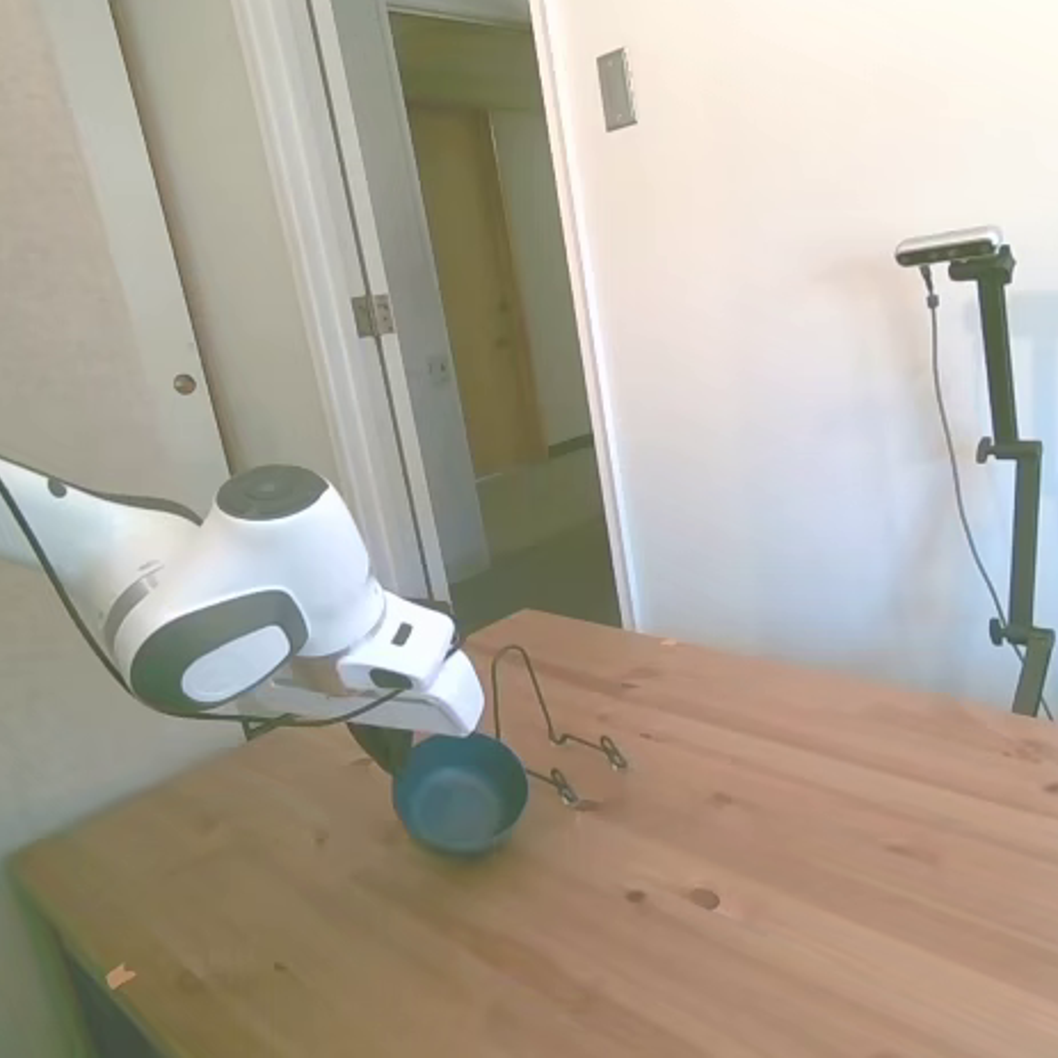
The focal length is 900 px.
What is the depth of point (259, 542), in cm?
58.8
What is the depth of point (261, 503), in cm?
59.1
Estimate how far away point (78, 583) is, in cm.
61.8
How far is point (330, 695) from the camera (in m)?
0.743
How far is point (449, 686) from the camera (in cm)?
70.5
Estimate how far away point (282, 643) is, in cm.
60.9
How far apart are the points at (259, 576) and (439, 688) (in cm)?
16.9
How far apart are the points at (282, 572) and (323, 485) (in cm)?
6.5
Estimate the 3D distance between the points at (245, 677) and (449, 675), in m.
0.156
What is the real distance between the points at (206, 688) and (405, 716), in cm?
18.4
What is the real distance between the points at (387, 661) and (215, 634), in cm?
13.5
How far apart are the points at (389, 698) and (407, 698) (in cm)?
1.7
